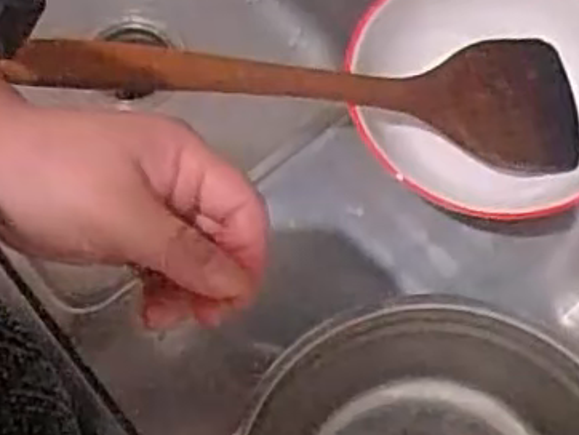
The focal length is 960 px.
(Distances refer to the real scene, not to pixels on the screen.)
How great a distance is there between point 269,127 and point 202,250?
0.340 metres

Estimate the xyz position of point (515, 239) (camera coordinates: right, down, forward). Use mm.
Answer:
(146, 14, 633)

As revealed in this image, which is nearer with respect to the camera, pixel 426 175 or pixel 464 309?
pixel 464 309

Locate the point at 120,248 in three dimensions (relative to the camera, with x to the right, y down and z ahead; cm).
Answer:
(-6.3, 1.2, 35.5)

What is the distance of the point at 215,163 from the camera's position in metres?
0.374

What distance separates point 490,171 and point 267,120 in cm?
16.5

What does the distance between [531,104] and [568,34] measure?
5.1 centimetres

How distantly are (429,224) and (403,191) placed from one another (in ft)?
0.089

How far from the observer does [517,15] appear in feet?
2.088

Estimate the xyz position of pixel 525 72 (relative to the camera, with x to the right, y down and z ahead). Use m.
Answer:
(0.156, -0.096, 0.645)

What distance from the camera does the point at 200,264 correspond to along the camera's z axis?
1.182ft

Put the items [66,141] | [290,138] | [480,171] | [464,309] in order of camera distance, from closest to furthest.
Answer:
[66,141] < [464,309] < [480,171] < [290,138]

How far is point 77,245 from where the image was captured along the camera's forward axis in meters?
0.356

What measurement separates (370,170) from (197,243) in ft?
0.936

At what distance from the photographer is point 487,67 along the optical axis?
2.098ft

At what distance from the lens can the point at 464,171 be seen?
2.025ft

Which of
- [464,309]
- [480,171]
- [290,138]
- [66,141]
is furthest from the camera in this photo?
[290,138]

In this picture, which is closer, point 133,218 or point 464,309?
point 133,218

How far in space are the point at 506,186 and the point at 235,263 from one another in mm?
301

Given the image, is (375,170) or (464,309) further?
(375,170)

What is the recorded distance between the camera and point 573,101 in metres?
0.644

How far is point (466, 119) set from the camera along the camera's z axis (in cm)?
62.4

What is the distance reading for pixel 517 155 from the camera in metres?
0.630
